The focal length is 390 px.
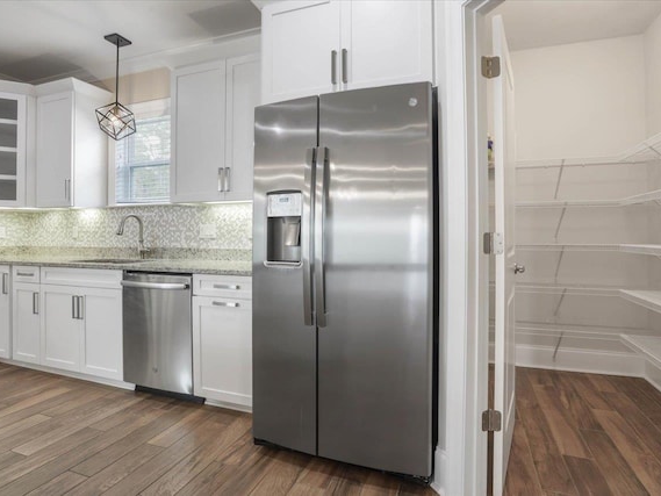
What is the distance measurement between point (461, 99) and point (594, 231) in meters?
2.43

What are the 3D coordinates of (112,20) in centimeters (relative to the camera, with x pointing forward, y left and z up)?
(307, 168, 176)

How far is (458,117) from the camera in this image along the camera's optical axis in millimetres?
1541

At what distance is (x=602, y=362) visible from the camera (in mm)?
3164

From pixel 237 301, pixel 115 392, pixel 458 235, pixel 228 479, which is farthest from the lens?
pixel 115 392

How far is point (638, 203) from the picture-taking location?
9.90 feet

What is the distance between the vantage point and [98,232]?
155 inches

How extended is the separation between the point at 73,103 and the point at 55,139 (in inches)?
14.9

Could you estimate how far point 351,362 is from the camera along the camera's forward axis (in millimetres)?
1836

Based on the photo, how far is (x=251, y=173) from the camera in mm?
2843

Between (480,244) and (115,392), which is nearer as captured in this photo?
(480,244)

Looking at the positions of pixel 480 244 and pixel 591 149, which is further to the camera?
pixel 591 149

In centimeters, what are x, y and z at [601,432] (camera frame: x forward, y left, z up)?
(218, -157, -107)

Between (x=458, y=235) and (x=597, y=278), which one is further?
(x=597, y=278)

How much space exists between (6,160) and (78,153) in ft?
2.47

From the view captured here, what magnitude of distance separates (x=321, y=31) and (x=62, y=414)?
111 inches

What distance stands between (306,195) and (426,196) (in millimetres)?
577

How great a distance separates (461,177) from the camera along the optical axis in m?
1.54

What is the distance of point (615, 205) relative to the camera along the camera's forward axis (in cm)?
296

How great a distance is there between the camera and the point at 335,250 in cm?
185

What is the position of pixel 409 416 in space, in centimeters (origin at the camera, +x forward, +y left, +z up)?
(173, -36, -76)

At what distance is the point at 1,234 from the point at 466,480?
4814 millimetres

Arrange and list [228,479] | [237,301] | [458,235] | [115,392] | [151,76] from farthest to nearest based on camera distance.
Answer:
[151,76]
[115,392]
[237,301]
[228,479]
[458,235]
